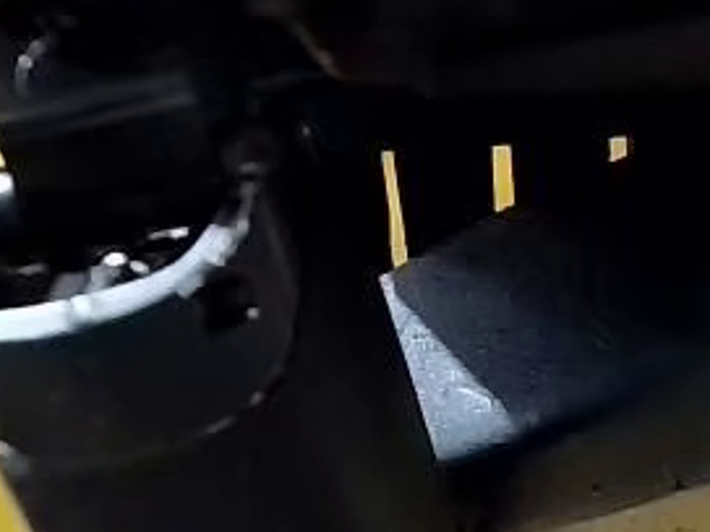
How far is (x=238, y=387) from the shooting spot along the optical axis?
2.40 inches

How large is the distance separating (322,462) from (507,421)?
0.116 feet

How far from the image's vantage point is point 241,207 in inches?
2.40

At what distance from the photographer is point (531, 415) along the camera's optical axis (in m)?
0.09

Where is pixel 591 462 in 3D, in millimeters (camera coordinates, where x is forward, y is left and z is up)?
(90, -28, -24)

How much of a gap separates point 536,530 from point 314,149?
0.179 feet

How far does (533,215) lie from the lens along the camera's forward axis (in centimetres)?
10.4

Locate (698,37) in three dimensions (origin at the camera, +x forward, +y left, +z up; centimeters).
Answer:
(6.2, -2.8, 1.8)

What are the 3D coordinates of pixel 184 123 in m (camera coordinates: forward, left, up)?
(0.061, 0.012, 0.010)

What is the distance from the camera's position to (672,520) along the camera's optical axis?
0.311 feet

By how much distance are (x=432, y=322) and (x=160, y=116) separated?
5.3 centimetres

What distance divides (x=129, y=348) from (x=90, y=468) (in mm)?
10

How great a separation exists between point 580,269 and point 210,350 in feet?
0.18

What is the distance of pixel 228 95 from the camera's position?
0.06 m

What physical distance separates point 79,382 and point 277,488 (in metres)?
0.02

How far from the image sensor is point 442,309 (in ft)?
0.34

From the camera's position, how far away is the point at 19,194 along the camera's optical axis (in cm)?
6.5

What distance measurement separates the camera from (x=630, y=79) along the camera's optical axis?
6.7cm
